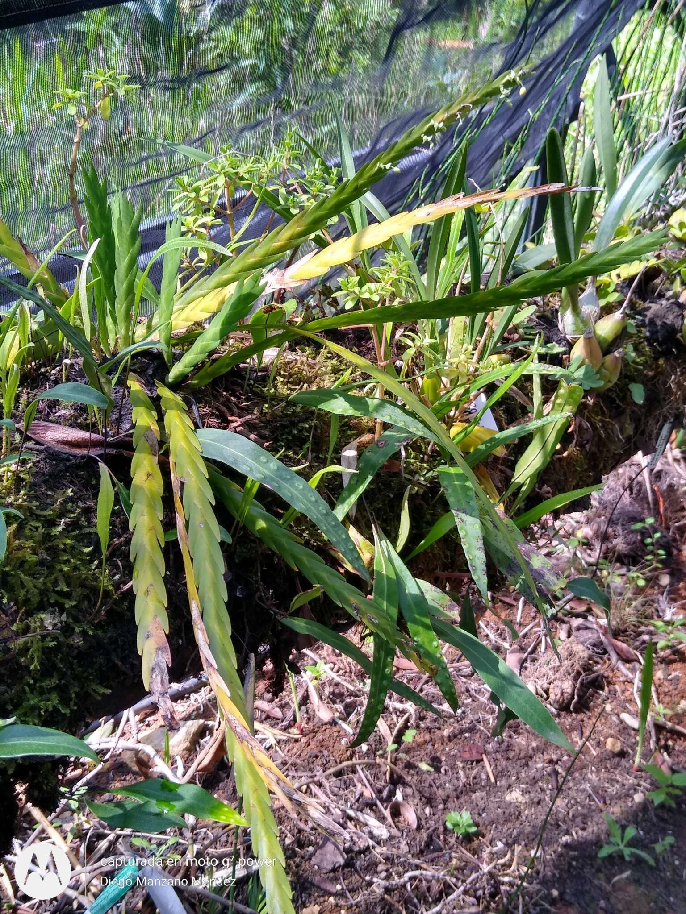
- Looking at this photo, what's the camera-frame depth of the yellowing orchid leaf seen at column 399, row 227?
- 52.6 cm
